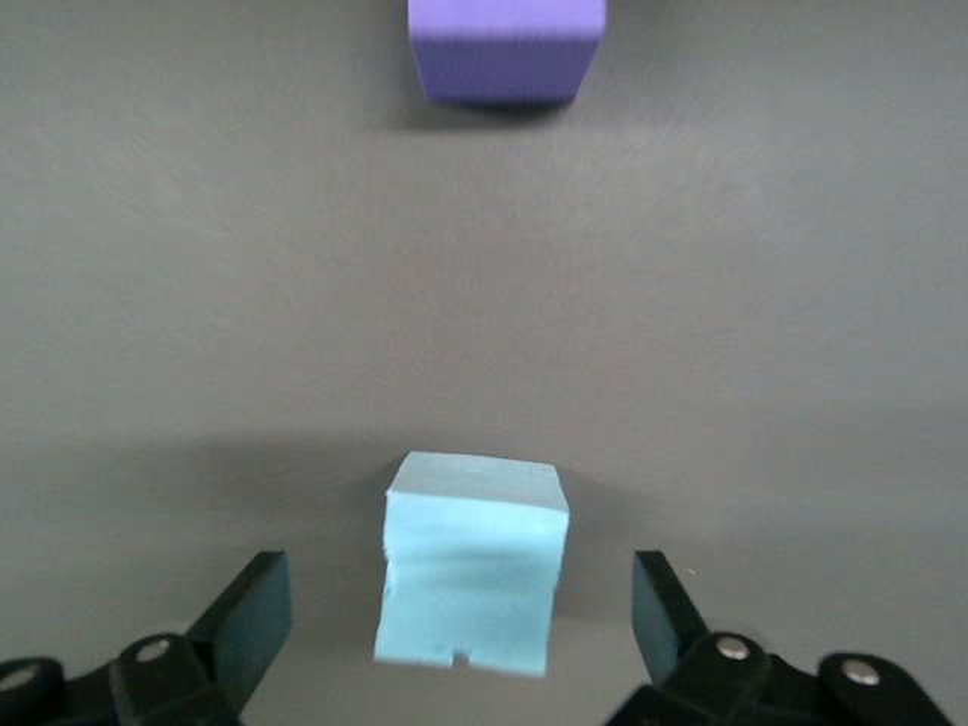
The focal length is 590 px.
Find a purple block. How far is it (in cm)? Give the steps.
Position in the image: (508, 47)
Edge pixels: (413, 54), (595, 54)
Apparent size = 595 - 413 = 182 px
Physical size ≈ 6.3 cm
Distance = focal length · physical size / apparent size = 590 · 6.3 / 182 = 20.4 cm
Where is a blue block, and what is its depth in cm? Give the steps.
Position in the image: (471, 564)
Edge pixels: (384, 553), (560, 571)
Apparent size = √((560 - 384)² + (571 - 553)²) = 177 px
Physical size ≈ 5.6 cm
Distance = focal length · physical size / apparent size = 590 · 5.6 / 177 = 18.7 cm
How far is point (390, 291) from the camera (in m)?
0.246
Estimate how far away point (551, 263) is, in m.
0.247
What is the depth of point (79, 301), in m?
0.244
